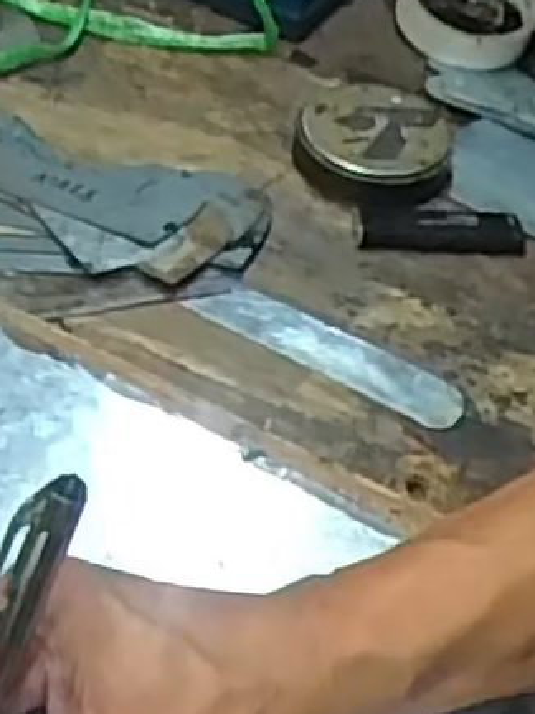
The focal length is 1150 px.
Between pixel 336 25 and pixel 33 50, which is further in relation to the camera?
pixel 336 25

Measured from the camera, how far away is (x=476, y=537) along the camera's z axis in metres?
0.329

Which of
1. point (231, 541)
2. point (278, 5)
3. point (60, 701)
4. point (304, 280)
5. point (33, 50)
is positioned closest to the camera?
point (60, 701)

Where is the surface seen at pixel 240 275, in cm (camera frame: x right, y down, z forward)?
(-1.3, -3.7, 52.4)

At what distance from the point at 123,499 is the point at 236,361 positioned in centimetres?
10.6

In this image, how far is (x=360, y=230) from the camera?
21.76 inches

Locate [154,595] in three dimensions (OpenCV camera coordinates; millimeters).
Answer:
(-30, 63, 305)

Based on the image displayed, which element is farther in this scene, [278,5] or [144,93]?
[278,5]

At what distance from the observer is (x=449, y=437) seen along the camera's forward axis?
0.482m

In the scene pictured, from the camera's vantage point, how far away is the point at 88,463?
41.4 cm

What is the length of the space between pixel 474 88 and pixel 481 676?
0.438m

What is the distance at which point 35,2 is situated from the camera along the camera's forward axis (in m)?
0.638

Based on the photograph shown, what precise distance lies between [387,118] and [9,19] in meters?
0.225

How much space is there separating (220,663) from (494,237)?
0.319m

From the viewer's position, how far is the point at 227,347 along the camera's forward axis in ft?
1.632

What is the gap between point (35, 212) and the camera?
53.0 centimetres

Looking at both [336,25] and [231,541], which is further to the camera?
[336,25]

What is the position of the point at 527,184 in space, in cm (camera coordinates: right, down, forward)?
(13.2, -8.9, 60.0)

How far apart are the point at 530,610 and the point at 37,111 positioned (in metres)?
0.381

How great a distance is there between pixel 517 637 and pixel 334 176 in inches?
11.39

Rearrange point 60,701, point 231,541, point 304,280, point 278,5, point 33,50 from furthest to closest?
1. point 278,5
2. point 33,50
3. point 304,280
4. point 231,541
5. point 60,701

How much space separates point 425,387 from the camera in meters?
0.494

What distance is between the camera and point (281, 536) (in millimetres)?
408
